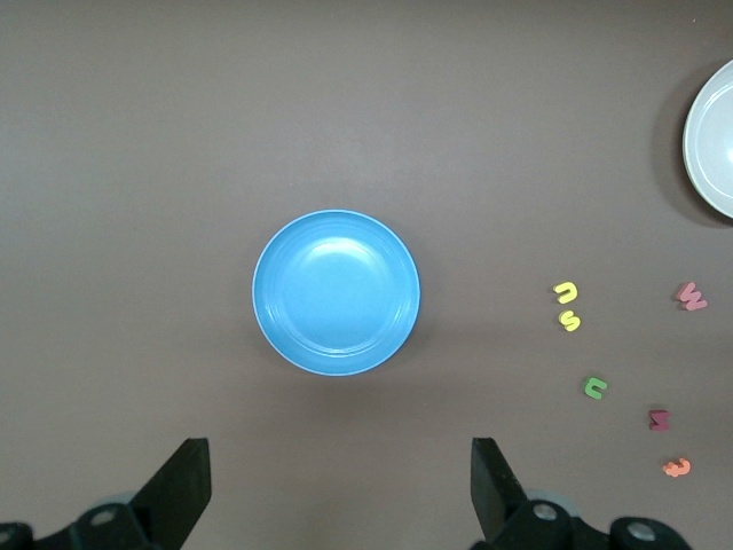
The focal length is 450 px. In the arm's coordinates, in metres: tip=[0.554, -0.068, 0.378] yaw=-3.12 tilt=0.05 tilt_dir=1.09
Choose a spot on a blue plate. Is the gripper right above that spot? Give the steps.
Blue plate: pixel (337, 283)
Spot straight below the gripper: (369, 290)
Offset right in the picture ≈ -0.038 m
Offset up in the picture ≈ 0.010 m
Picture right, in the arm's axes = (cos(yaw), sin(yaw)) = (cos(-3.12), sin(-3.12)) = (-1.000, -0.022)
Picture up, in the arm's axes = (-sin(yaw), cos(yaw)) = (0.022, -1.000)
Move = offset right · picture right + offset up · picture up = -0.038 · (-1.000, -0.022) + 0.010 · (0.022, -1.000) = (0.038, -0.009) m
Goal = tip + move = (0.554, -0.068) + (0.038, -0.009) = (0.592, -0.077) m
Distance to move = √(0.038² + (-0.009)²) = 0.039 m
Lined up (within 0.02 m)? 0.039 ≥ 0.02, so no
